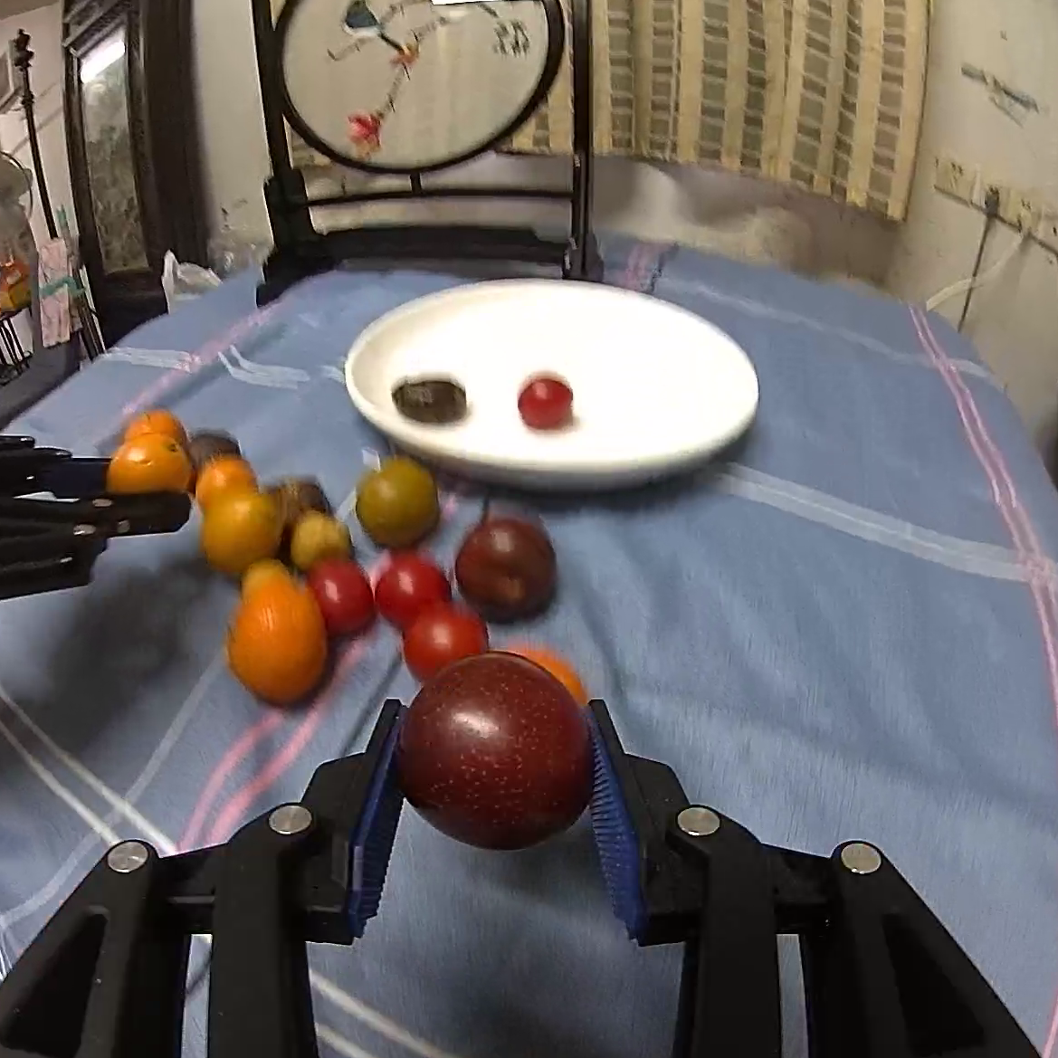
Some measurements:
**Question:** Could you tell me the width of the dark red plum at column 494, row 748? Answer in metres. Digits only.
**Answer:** 0.037

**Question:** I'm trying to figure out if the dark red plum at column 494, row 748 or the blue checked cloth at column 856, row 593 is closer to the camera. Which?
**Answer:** dark red plum

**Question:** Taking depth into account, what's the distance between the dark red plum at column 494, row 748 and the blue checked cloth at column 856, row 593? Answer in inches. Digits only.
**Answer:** 8.6

